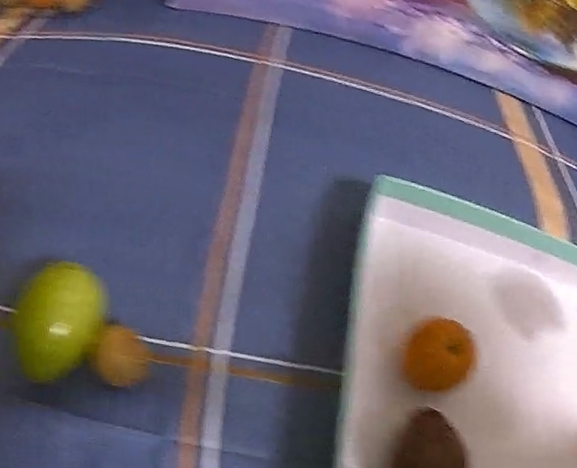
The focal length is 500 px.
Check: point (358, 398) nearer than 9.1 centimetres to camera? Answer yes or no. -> No
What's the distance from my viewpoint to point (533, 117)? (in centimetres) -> 40.0 centimetres.
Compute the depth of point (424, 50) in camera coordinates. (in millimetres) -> 394 millimetres, roughly.
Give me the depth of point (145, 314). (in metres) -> The depth is 0.216 metres.
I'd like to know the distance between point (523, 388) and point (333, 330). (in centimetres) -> I'd say 10.9 centimetres.
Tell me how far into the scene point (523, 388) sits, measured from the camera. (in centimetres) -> Close to 23.2 centimetres.
